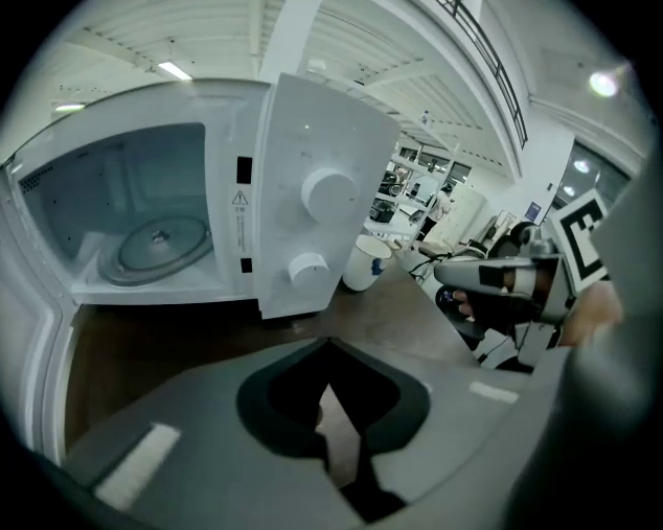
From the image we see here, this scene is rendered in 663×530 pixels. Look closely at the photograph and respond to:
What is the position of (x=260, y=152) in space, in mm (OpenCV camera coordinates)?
(-46, -74, 85)

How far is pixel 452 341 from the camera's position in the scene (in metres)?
0.255

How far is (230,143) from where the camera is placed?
8.4cm

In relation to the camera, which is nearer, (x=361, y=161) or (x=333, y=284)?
(x=361, y=161)

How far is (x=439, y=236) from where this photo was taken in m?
4.032

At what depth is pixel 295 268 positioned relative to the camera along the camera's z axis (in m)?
0.137

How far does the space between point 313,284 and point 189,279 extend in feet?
0.532

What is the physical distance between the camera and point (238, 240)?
0.140 m

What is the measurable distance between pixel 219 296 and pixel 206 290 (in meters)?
0.018

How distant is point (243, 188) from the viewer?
0.110 meters

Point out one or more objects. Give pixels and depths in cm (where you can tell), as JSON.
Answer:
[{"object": "glass turntable", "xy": [154, 248]}, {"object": "cup", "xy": [364, 265], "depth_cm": 24.9}]

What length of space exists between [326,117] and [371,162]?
45mm

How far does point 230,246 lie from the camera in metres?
0.140

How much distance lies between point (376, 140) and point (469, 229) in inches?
200.98

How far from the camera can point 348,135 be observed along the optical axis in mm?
85

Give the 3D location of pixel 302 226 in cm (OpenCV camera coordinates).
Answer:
(-2.3, -3.1, 12.2)

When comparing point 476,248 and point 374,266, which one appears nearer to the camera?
point 374,266

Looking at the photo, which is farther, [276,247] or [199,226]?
[199,226]
